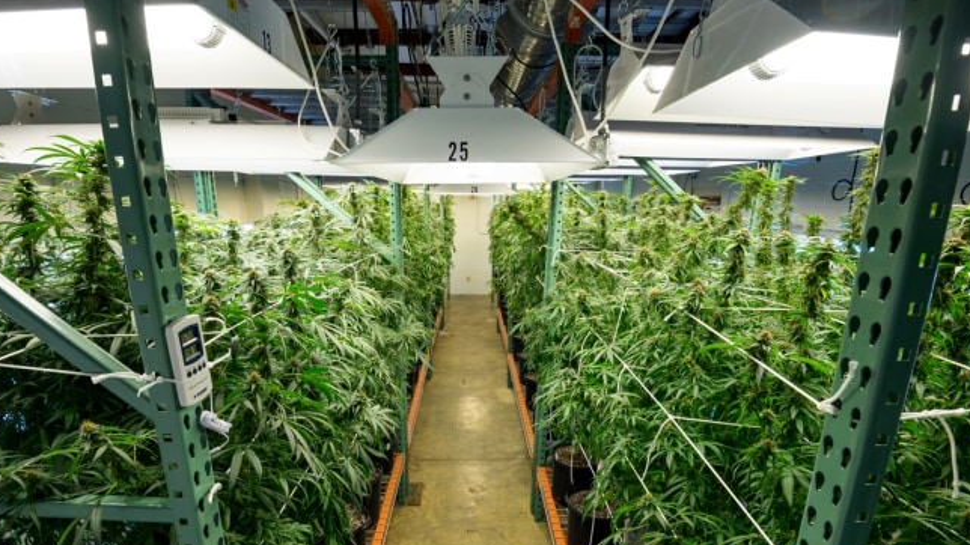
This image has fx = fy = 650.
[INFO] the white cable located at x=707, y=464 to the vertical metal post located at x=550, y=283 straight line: 7 feet
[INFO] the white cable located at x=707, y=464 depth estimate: 6 feet
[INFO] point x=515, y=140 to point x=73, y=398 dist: 5 feet
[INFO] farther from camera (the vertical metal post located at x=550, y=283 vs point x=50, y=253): The vertical metal post located at x=550, y=283
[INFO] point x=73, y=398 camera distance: 6 feet
